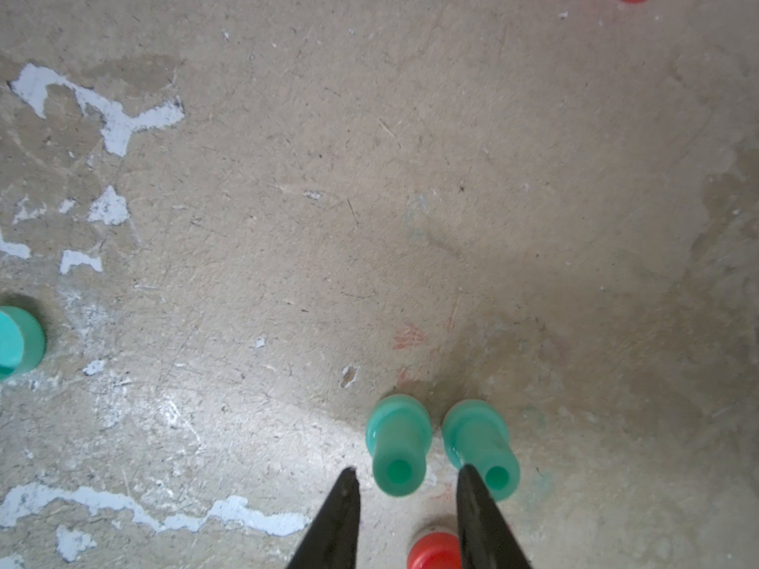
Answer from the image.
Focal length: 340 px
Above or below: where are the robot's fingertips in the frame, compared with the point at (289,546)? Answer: above
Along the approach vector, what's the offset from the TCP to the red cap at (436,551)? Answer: ~1.4 cm
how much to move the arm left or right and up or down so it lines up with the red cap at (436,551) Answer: 1.1 cm right and 5.7 cm down
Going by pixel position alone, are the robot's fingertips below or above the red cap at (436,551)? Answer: above
